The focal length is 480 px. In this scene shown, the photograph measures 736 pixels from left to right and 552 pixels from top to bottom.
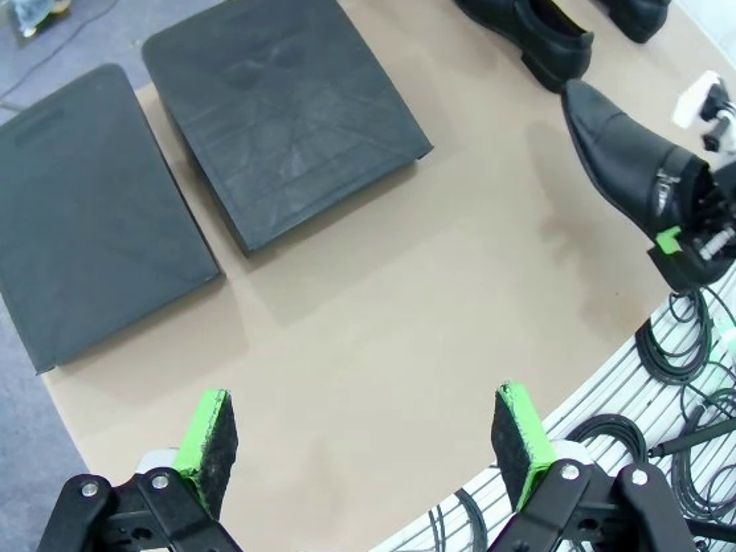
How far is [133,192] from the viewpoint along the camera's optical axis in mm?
406

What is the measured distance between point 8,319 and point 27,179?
1.286 m

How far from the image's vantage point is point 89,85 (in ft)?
1.307

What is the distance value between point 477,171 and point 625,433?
44.2 cm

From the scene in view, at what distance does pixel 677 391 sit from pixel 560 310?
346 mm

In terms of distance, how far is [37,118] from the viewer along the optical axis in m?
0.386

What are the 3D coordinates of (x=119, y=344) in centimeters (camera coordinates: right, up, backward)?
(-26.1, -7.4, -45.4)

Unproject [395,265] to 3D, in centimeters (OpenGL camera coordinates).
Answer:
(2.9, 1.1, -50.3)

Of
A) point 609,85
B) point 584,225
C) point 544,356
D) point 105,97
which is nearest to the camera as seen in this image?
point 105,97

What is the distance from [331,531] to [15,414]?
1374mm

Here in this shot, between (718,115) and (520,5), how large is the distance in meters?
0.318

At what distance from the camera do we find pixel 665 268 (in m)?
0.434

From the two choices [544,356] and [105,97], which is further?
[544,356]

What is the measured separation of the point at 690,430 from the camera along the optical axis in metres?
0.621

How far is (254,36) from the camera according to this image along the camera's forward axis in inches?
17.28

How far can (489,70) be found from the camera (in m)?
0.583

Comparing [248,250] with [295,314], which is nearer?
[248,250]

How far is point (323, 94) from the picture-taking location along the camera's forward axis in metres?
0.453

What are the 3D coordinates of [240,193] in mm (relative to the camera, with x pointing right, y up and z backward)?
(-119, 77, -432)

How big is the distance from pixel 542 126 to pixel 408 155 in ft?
0.724

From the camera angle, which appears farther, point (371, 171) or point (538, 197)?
point (538, 197)

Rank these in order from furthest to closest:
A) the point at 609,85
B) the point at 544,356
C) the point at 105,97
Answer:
1. the point at 609,85
2. the point at 544,356
3. the point at 105,97

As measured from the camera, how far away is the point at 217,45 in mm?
430
